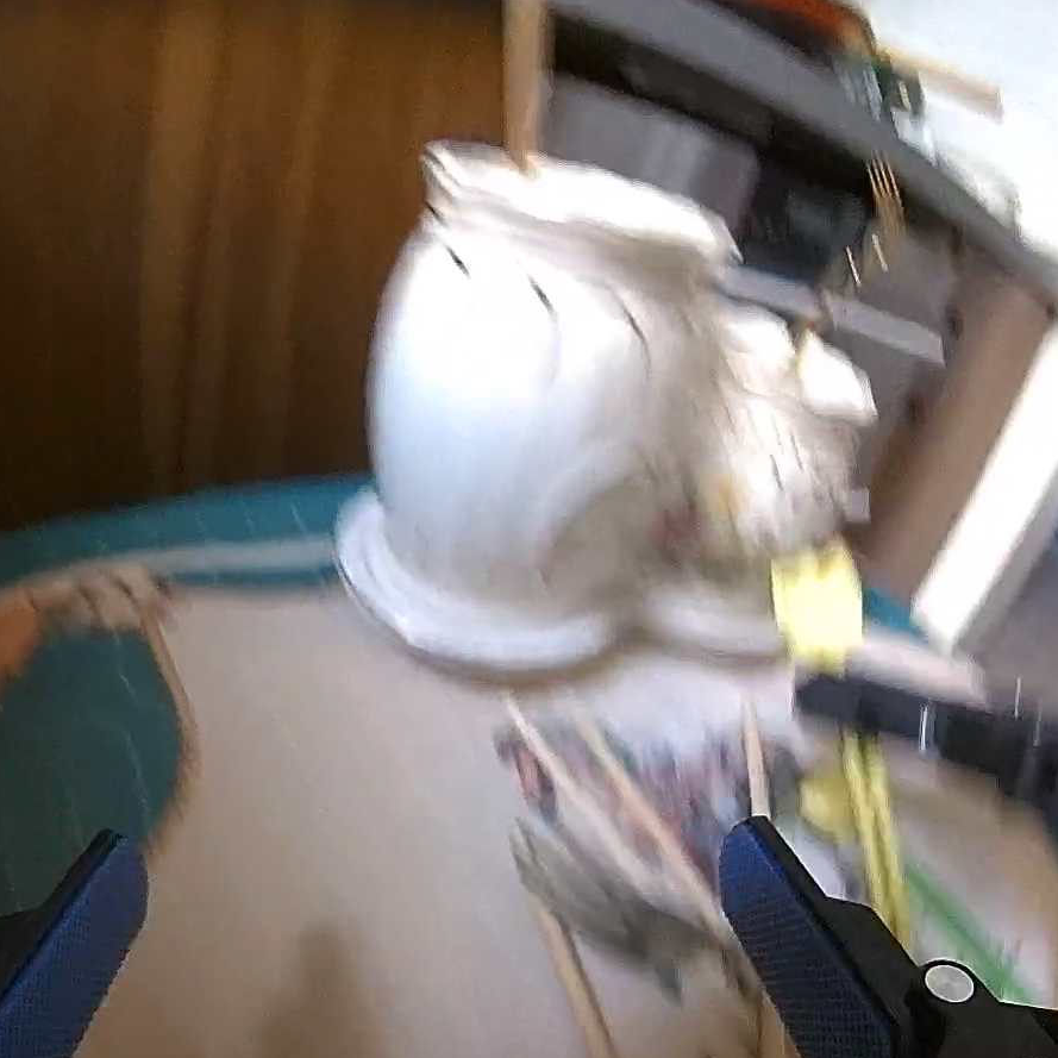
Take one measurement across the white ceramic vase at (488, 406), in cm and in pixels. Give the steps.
Physical size ≈ 9.2 cm
Edge pixels: (370, 373), (685, 461)
Size in pixels = √((685 - 370)² + (461 - 373)²) = 327 px
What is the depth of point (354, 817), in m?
0.19
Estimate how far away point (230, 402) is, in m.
0.42
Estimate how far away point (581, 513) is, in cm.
19.2
